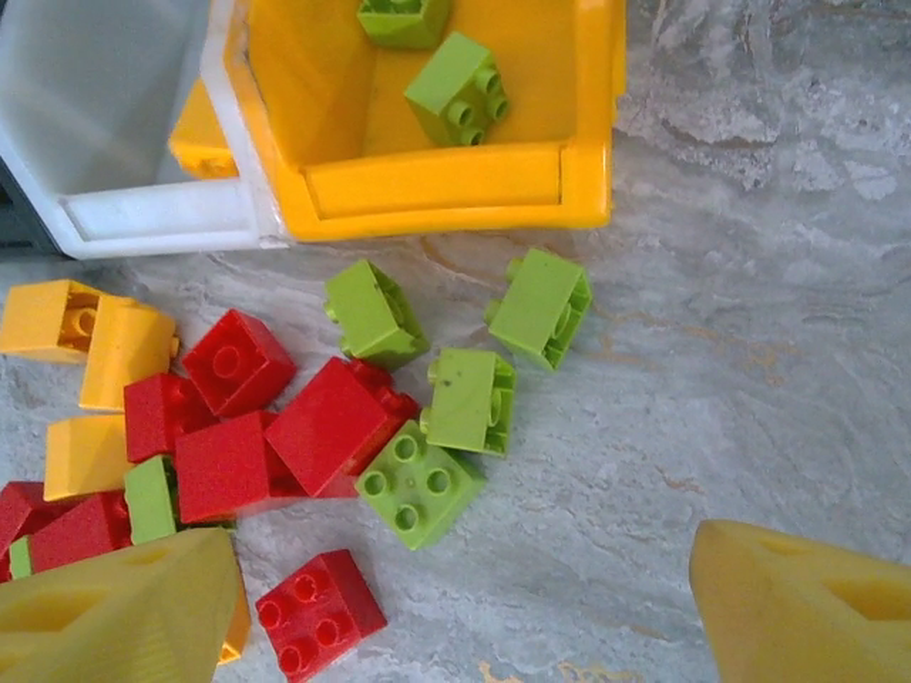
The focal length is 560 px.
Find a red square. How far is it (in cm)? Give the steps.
Location: (318, 612)
Endpoints: (290, 575), (345, 653)
Apparent span = sqrt((345 - 290)**2 + (653 - 575)**2) = 95 px
Physical span ~ 3.1 cm
Distance = focal length * physical span / apparent span = 560 * 3.1 / 95 = 18.3 cm
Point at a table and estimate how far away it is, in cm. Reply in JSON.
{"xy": [740, 356], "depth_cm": 18.3}
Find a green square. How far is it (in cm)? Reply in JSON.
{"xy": [414, 484], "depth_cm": 18.6}
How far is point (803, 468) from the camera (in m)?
0.170
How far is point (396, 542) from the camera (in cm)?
20.3
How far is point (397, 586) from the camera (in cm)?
19.9
